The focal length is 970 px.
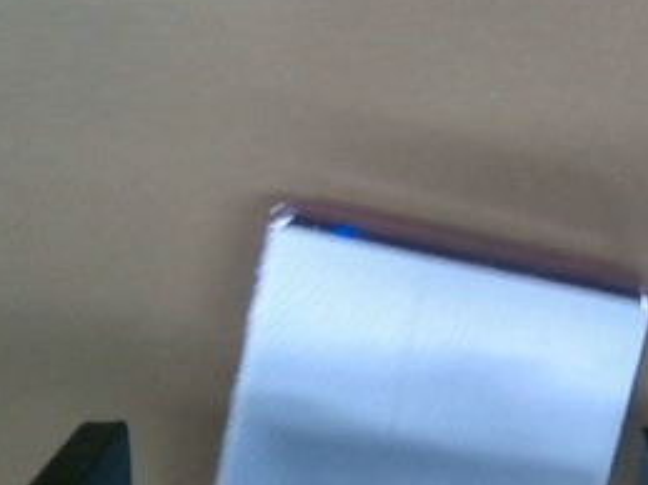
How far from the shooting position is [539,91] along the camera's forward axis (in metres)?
0.185

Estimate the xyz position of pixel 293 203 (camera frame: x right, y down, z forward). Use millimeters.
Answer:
(-6, -8, 198)

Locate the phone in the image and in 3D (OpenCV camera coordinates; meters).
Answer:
(419,451), at (0.019, 0.040, 0.192)

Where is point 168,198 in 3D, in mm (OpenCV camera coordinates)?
(-31, -9, 202)

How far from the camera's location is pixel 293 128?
19.4 cm

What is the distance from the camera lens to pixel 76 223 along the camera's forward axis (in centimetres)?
20.6

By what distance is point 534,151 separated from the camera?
0.189 m

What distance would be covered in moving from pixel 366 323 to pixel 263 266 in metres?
0.022

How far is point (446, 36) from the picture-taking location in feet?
0.608

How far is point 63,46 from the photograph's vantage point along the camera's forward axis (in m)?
0.197

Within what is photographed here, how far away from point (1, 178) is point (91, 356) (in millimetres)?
41

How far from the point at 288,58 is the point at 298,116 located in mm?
12

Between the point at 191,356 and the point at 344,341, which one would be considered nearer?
the point at 344,341

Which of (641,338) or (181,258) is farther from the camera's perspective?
(181,258)

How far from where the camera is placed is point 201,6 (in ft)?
0.625

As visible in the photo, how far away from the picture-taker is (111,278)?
0.681 ft

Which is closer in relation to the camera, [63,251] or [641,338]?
[641,338]

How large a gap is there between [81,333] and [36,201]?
0.029 meters
